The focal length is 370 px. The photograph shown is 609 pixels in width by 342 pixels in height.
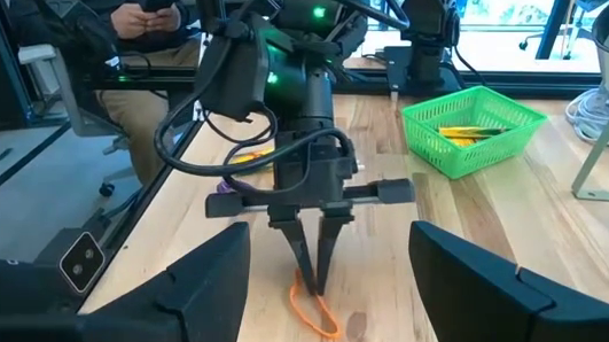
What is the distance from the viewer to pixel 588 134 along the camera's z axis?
52.4 cm

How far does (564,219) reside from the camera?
1.322 ft

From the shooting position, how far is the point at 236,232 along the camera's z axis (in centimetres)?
9.5

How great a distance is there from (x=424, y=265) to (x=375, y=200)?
0.254m

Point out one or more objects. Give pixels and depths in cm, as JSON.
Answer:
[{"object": "seated person", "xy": [130, 33], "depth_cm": 117.4}]

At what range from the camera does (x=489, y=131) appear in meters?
0.488

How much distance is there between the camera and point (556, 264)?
14.03 inches

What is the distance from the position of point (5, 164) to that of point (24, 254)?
798 mm

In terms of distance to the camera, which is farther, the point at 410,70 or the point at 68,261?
the point at 410,70

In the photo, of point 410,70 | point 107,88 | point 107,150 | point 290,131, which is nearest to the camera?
point 290,131

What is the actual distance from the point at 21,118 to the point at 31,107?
3.73 inches

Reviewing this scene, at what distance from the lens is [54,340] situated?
3.4cm

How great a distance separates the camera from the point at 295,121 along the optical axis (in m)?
0.308

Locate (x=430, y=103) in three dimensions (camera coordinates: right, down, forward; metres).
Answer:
(0.174, -0.092, 0.512)

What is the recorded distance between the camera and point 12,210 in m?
1.673

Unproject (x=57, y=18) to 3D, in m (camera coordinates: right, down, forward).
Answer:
(-0.420, -0.259, 0.624)

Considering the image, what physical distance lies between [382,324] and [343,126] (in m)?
0.326

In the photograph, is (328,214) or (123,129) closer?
(328,214)
